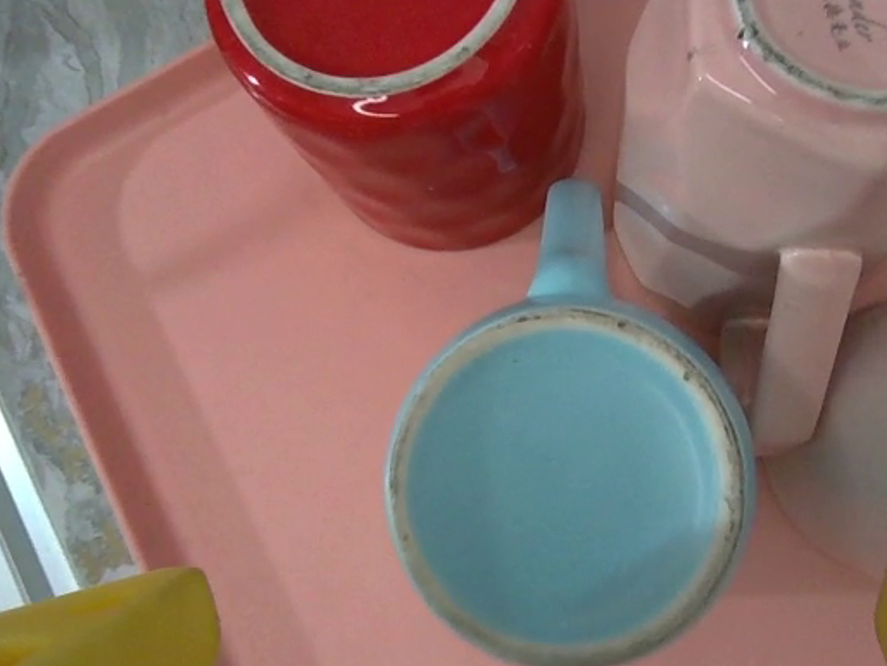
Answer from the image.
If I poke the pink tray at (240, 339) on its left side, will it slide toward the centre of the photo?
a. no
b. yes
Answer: b.
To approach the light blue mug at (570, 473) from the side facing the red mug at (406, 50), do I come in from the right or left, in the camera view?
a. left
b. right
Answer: a.
